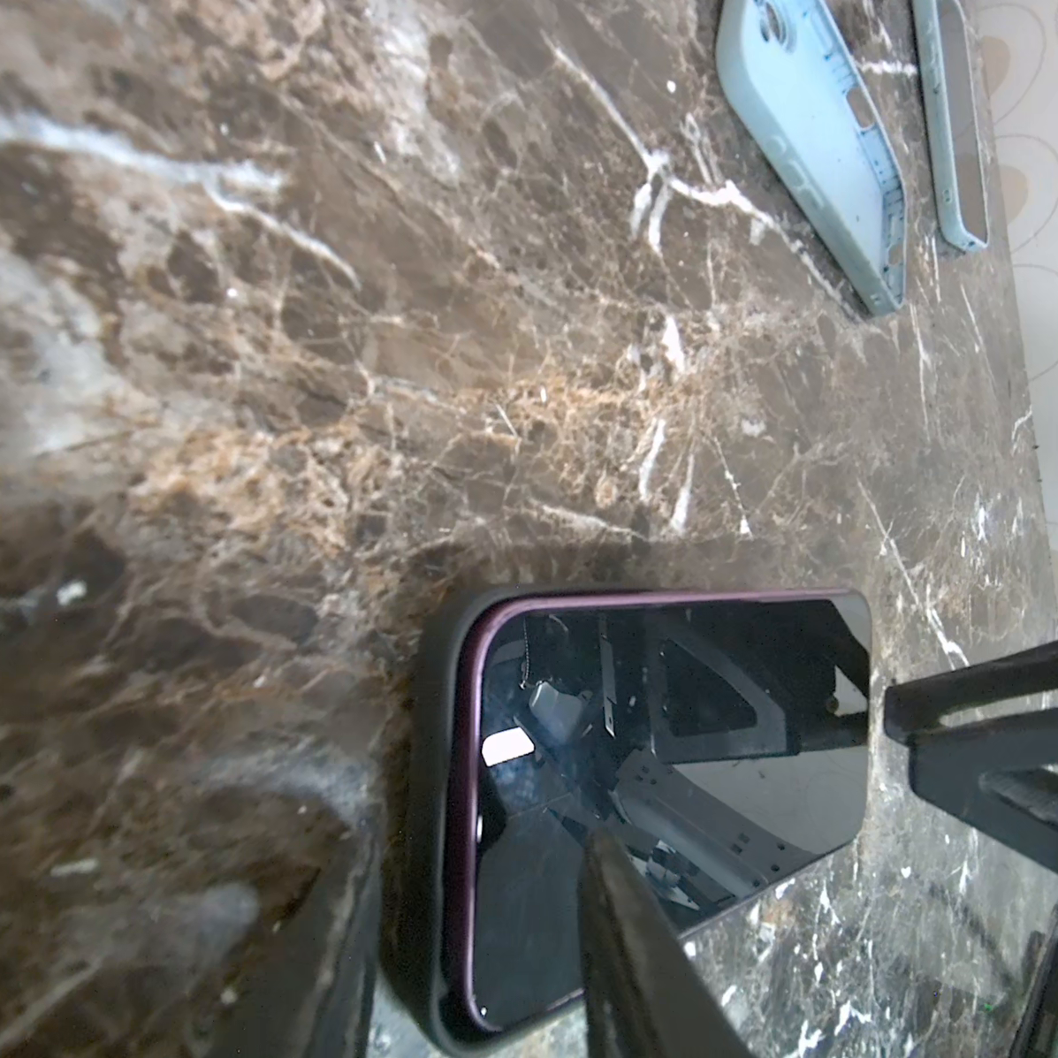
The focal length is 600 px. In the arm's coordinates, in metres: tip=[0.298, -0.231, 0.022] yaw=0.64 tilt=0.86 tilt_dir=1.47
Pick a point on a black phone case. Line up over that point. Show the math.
Black phone case: pixel (430, 807)
Spot straight below the gripper: (457, 866)
Offset right in the picture ~ -0.003 m
Offset up in the picture ~ 0.008 m
Picture right, in the arm's axes = (cos(yaw), sin(yaw)) = (cos(0.64), sin(0.64)) = (0.802, 0.597)
Picture up, in the arm's axes = (-sin(yaw), cos(yaw)) = (-0.597, 0.802)
Move = offset right * picture right + offset up * picture up = -0.003 * (0.802, 0.597) + 0.008 * (-0.597, 0.802) = (-0.007, 0.005) m
Target = tip + move = (0.298, -0.231) + (-0.007, 0.005) = (0.291, -0.226) m
Length of the move = sqrt((-0.007)**2 + 0.005**2) = 0.009 m
Already lined up (within 0.02 m)? 0.009 < 0.02, so yes
